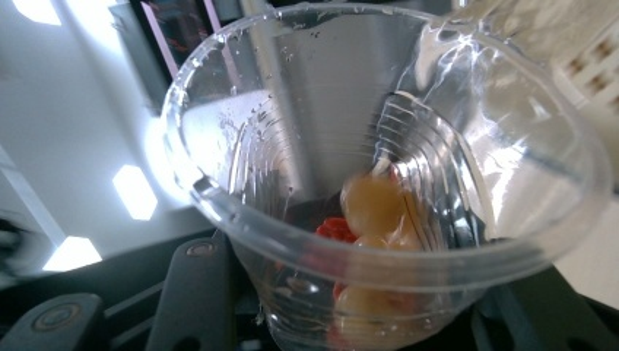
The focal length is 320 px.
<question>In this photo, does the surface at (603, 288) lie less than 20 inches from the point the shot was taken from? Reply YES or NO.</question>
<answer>YES</answer>
